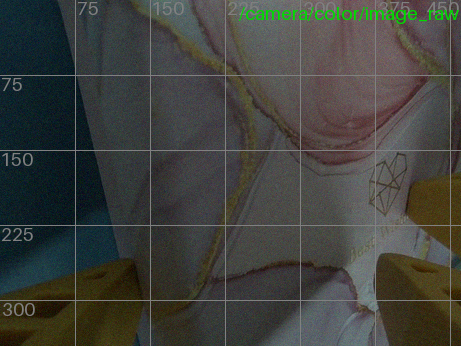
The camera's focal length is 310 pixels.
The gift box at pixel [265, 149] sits five centimetres from the gripper's fingertips.
